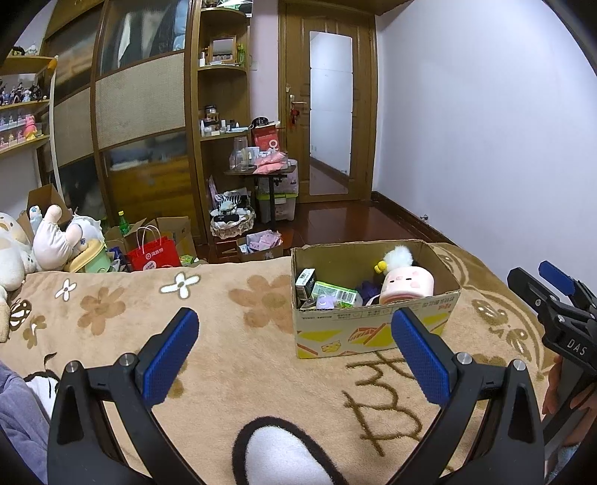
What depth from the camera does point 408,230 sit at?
171.8 centimetres

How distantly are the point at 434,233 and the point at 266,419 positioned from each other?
1.641 meters

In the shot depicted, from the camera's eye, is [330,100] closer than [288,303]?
No

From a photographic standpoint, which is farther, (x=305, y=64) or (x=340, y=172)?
(x=340, y=172)

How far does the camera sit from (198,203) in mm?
1312

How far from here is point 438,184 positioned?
136.9 centimetres

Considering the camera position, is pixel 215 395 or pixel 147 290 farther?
pixel 147 290

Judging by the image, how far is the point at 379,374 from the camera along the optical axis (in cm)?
27.5

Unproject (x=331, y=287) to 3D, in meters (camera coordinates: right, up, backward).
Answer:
(0.056, -0.069, -0.357)

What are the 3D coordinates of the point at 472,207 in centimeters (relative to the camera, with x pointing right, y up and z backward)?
(108.8, 22.3, -109.0)

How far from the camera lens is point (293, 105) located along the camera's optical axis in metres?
1.666

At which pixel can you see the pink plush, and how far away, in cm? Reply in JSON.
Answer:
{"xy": [409, 285], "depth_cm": 27.5}

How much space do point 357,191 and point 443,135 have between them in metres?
1.087

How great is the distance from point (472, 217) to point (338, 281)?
125.3 centimetres

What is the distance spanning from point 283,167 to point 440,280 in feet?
3.502

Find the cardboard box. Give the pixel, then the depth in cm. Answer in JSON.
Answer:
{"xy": [373, 332], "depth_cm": 28.2}

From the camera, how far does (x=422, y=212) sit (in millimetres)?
1587

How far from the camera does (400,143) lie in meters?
1.693

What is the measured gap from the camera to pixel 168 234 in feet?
3.443
